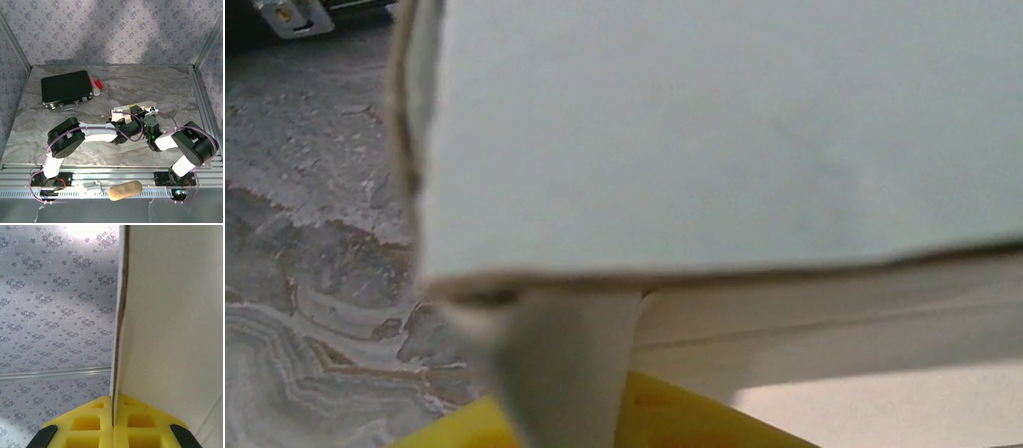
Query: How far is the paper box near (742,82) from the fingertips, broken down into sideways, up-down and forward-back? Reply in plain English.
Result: 0.01 m right, 0.06 m up and 0.03 m back in the gripper frame.
